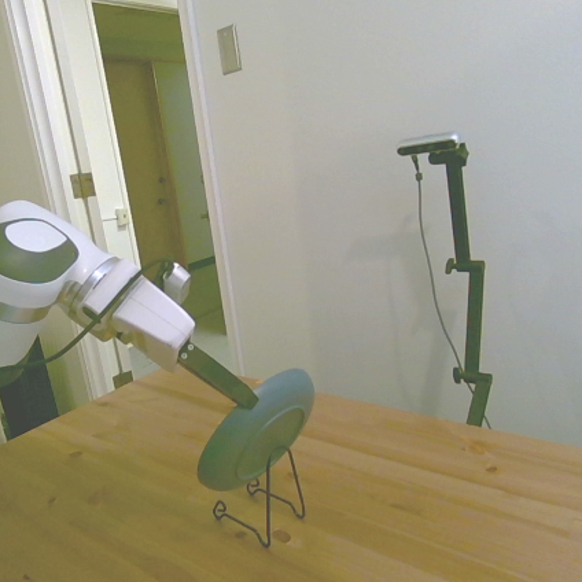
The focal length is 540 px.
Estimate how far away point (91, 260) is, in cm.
59.0
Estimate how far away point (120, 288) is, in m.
0.539
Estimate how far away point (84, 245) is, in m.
0.601
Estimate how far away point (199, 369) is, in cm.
60.0
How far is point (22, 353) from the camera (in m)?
0.556
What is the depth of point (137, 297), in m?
0.532
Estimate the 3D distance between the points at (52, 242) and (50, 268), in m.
0.035
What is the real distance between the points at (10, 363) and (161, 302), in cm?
16.9
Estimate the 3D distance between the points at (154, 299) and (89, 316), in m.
0.087
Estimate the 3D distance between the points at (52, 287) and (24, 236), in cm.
5.5
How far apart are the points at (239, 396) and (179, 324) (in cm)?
13.1
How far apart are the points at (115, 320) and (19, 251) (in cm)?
11.0
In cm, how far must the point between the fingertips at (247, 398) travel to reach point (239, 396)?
1.4
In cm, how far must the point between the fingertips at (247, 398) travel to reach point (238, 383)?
2.3
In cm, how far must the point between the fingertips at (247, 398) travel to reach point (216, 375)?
4.8
